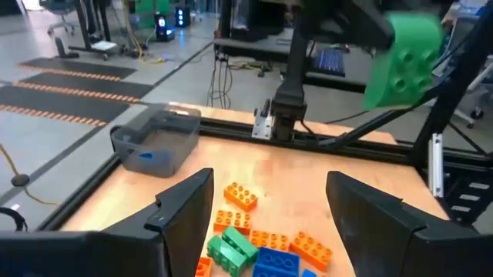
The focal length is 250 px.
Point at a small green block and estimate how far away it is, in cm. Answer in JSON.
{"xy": [233, 238], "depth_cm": 40.0}
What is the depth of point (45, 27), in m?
4.630
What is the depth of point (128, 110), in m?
2.578
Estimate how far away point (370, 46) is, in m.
0.173
